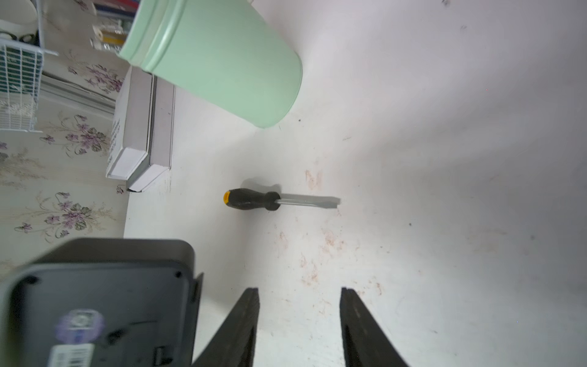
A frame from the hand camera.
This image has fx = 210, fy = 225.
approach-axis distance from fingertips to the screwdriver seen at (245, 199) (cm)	15
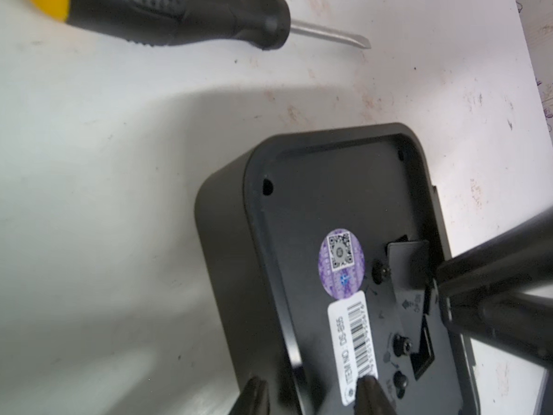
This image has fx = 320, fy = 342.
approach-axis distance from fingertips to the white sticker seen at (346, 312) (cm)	2
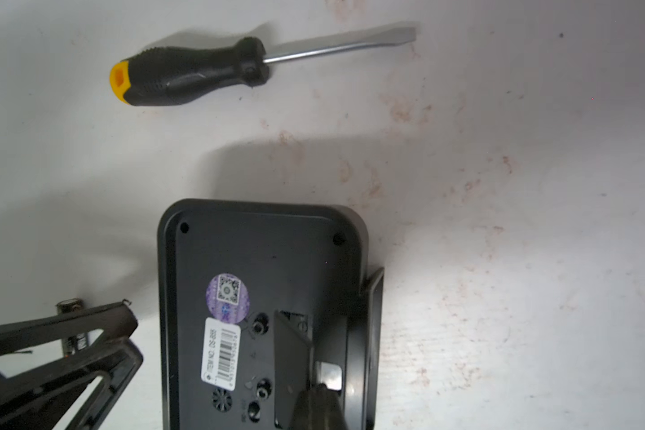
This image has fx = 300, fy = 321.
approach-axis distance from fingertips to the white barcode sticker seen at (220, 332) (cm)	5
